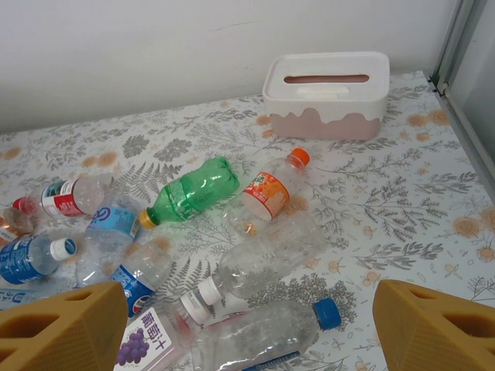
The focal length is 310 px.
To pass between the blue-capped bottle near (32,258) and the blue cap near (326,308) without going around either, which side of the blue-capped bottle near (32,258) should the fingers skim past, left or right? right
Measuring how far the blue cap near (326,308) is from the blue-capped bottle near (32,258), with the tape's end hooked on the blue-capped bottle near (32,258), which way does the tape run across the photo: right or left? right
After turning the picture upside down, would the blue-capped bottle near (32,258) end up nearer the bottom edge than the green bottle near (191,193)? no
